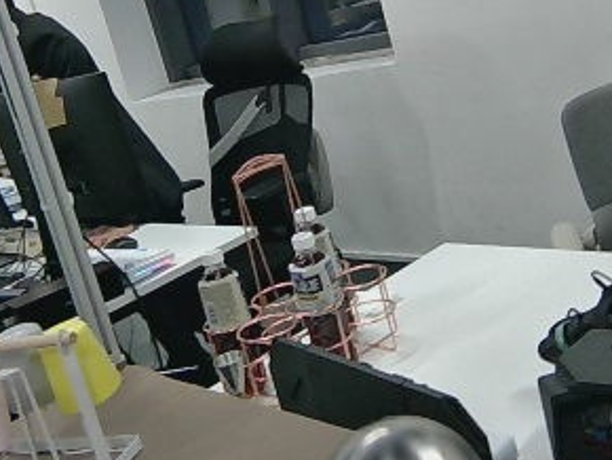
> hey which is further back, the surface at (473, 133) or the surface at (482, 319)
the surface at (473, 133)
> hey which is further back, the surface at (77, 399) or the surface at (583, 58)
the surface at (583, 58)
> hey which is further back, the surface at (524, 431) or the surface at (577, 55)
the surface at (577, 55)
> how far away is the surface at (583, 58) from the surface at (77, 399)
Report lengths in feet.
roughly 7.2 ft
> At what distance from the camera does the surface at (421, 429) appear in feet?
roughly 0.5 ft
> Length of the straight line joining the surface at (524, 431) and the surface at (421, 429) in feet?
roughly 3.4 ft
